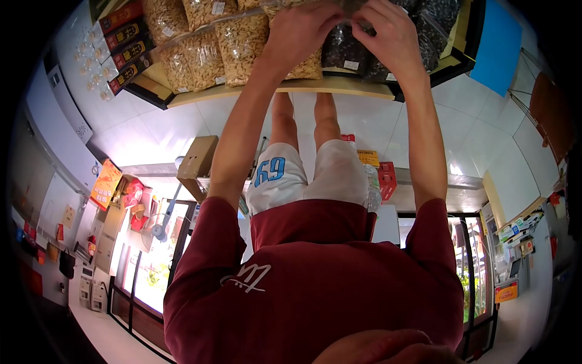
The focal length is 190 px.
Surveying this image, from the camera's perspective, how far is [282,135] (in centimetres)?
67.5

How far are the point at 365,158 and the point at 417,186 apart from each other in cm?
131.0

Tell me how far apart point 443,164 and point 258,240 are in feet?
1.653

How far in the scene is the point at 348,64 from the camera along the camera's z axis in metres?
0.419

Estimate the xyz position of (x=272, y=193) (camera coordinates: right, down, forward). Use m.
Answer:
(-0.077, 0.009, 0.572)

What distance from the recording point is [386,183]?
60.94 inches

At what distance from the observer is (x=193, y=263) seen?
214 millimetres

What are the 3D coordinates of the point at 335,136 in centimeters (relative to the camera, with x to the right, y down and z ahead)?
(15.2, -21.7, 71.0)

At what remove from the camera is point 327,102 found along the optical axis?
82.3cm

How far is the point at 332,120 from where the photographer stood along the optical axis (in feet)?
2.579

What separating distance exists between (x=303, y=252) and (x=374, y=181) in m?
1.251

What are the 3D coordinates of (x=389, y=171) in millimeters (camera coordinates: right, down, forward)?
(880, -181, 1622)

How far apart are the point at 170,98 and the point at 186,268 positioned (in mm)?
677

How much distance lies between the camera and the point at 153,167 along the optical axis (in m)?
2.258

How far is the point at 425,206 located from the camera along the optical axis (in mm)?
303

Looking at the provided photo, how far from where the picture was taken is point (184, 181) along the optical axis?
148.6 centimetres
